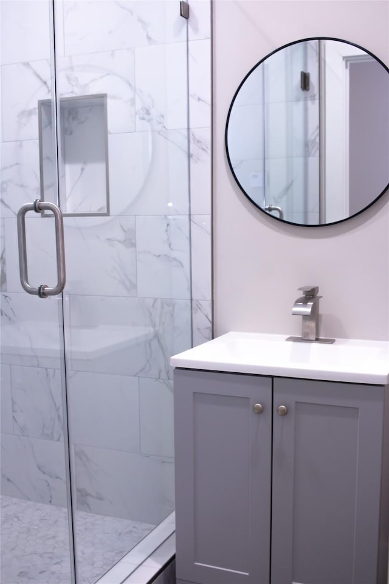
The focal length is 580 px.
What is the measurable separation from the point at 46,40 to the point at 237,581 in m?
1.61

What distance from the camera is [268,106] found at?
2.10 metres

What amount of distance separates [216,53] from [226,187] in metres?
0.50

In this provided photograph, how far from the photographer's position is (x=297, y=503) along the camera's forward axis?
167cm

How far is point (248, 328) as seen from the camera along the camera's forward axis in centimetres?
222

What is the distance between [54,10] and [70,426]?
1059 millimetres

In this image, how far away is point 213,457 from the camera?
177 cm

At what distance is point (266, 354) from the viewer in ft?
6.66

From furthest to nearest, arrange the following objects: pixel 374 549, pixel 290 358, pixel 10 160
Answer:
pixel 290 358
pixel 374 549
pixel 10 160

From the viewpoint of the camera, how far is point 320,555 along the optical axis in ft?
5.42

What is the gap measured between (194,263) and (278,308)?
374mm

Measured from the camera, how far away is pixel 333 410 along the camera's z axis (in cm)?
162

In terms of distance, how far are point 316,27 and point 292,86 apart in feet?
0.68

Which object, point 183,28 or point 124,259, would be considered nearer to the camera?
point 124,259

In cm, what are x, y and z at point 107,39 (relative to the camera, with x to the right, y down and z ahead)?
(-26, -74, 170)

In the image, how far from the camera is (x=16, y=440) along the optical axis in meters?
1.39

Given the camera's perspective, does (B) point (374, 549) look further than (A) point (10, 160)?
Yes

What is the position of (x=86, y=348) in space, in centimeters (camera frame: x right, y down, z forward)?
(-30, 16, 162)

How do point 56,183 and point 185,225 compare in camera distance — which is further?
point 185,225

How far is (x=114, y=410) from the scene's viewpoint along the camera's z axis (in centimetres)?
178

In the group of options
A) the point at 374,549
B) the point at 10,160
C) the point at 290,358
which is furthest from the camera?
the point at 290,358

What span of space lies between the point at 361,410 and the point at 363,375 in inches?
4.0

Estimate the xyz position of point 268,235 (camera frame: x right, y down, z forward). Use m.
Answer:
(0.28, -0.21, 2.15)
